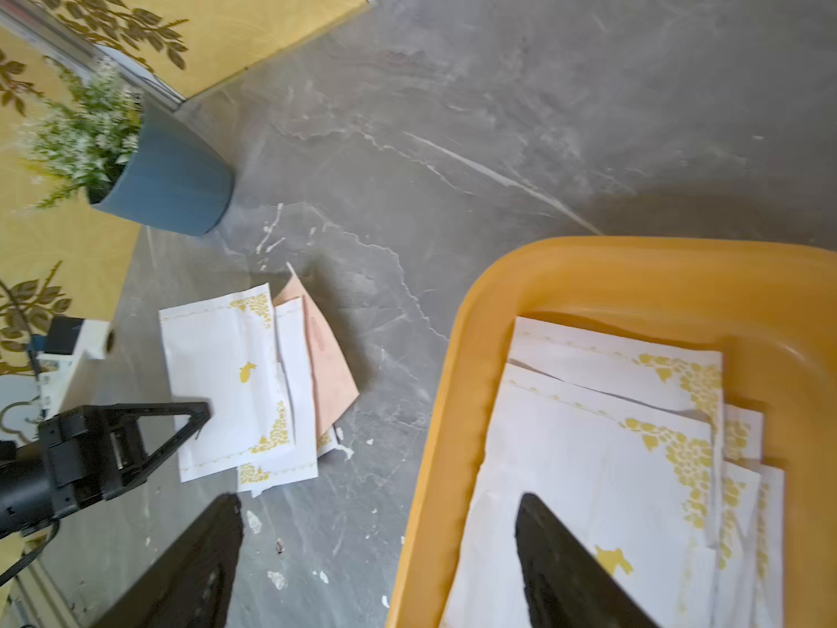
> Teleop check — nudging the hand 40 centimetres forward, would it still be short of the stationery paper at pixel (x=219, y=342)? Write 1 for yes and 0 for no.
0
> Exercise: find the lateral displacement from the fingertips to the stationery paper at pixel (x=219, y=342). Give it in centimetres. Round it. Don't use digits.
Left by fourteen centimetres
